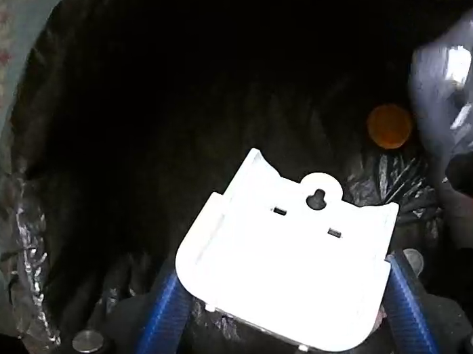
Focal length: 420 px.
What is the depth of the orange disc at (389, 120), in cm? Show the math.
Real size ≈ 3.1 cm
Edges: (389, 103), (389, 149)
Size in the image = 149 − 103 = 46 px
Depth = focal length × real size ÷ size in the image = 420 × 3.1 ÷ 46 = 28.3 cm
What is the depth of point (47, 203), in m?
0.097
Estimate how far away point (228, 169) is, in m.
0.237
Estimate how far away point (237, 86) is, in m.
0.223
